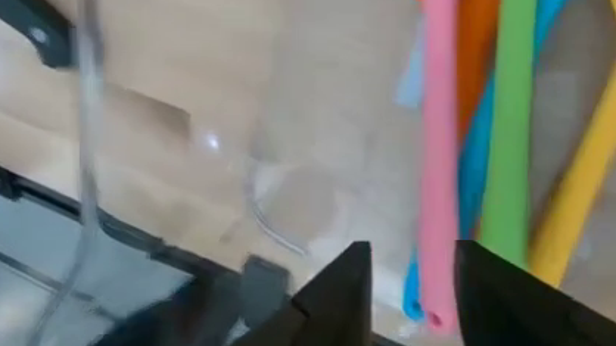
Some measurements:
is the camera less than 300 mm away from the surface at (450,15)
Yes

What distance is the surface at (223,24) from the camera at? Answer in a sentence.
It's roughly 195 mm from the lens.

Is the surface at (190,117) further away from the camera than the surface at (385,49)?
Yes

